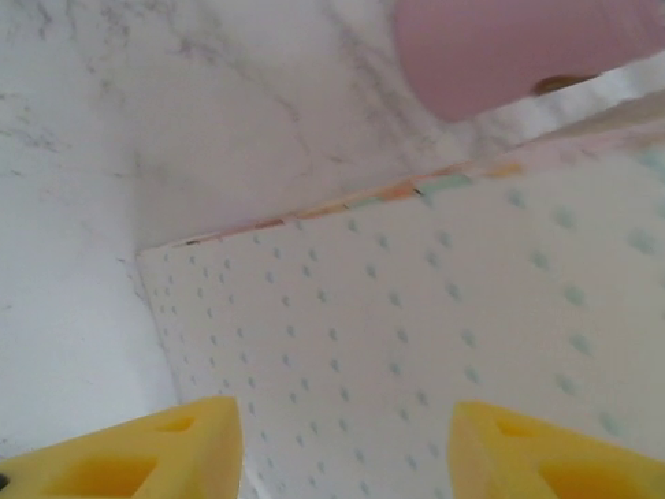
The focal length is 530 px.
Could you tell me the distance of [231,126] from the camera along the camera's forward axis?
279mm

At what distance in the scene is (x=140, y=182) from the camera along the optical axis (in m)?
0.243

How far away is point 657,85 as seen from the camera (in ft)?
2.287

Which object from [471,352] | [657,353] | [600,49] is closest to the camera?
[657,353]

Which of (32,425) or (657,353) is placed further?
(32,425)

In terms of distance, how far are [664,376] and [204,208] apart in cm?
21.3

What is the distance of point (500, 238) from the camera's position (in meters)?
0.113

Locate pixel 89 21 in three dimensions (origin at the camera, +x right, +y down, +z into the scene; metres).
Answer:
(-0.107, -0.100, 0.237)

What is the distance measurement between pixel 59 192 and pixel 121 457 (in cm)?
17.9

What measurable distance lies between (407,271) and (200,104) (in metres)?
0.177

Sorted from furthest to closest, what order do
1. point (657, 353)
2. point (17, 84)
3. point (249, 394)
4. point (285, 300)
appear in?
point (17, 84)
point (249, 394)
point (285, 300)
point (657, 353)

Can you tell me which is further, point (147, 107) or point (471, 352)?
point (147, 107)

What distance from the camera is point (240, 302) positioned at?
0.598 ft

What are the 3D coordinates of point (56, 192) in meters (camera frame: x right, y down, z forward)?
(-0.113, -0.023, 0.219)

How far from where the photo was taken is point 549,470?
6.8cm

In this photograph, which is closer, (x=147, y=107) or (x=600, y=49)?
(x=147, y=107)

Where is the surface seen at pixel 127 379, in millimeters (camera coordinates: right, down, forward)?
(-88, 56, 229)

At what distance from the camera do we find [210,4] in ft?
0.915

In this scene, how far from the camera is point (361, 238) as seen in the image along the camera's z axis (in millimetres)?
140

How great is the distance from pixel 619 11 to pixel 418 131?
0.467 feet

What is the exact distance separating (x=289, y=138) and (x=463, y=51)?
133 mm

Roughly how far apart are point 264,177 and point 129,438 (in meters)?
0.224

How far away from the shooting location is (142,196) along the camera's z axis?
24.3 cm
